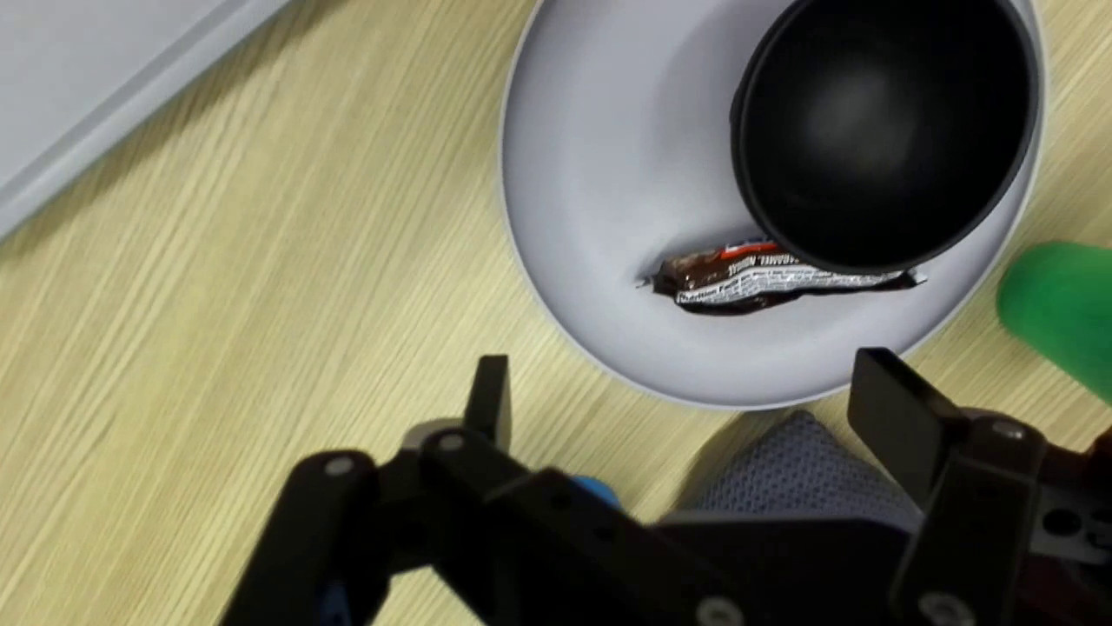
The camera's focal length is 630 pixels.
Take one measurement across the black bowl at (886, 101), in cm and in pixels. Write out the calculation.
Physical size ≈ 12.2 cm
Edge pixels: (731, 136), (1030, 136)
Size in pixels = 1030 - 731 = 299 px
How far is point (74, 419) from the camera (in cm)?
34.8
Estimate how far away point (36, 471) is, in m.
0.357
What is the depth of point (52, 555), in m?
0.376
